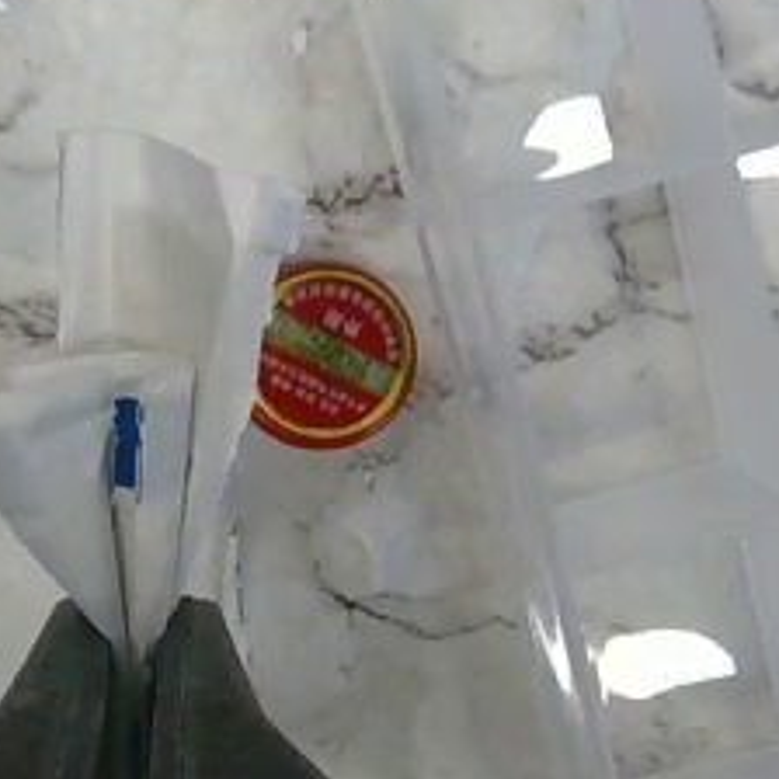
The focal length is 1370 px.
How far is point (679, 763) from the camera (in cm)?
20.6
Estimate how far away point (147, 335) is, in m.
0.137
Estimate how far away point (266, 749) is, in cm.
10.0
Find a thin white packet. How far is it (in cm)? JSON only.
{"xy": [137, 398], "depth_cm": 12.8}
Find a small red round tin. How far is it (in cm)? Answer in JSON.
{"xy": [328, 352], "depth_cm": 18.6}
